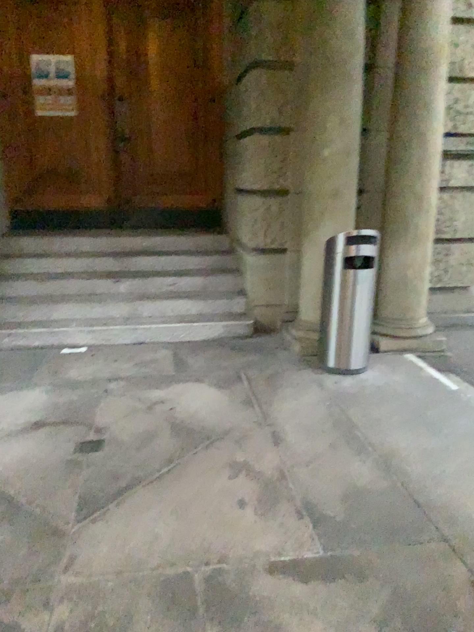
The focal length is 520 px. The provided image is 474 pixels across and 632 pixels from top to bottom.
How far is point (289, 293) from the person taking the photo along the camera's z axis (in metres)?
4.57

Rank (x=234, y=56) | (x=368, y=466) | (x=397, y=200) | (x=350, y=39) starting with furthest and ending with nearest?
(x=234, y=56)
(x=397, y=200)
(x=350, y=39)
(x=368, y=466)

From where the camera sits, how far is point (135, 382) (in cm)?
373

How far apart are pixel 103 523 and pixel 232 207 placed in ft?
11.1

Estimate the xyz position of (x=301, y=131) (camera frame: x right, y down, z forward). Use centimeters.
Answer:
(50, -135, 398)

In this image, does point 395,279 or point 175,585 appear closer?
point 175,585

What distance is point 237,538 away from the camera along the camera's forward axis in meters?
2.12

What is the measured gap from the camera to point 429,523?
2.22 m

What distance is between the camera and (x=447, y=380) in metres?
3.89

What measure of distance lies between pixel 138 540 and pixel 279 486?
71 centimetres

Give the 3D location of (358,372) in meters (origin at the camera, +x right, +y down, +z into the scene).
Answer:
(0.91, 0.48, 3.92)

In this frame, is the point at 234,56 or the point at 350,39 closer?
the point at 350,39

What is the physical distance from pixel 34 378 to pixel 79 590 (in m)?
2.23

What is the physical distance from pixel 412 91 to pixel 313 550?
343 centimetres

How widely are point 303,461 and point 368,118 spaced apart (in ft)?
9.29

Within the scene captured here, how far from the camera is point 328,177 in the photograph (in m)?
4.01

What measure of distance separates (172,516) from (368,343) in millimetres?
2601

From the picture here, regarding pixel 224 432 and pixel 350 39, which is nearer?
pixel 224 432

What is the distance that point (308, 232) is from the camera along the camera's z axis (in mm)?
4086

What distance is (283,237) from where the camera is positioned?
4.53 m

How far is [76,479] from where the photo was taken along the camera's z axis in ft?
8.32

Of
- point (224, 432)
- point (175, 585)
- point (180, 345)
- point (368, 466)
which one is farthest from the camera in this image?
point (180, 345)

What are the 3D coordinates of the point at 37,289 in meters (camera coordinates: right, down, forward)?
(-1.86, -0.19, 4.91)
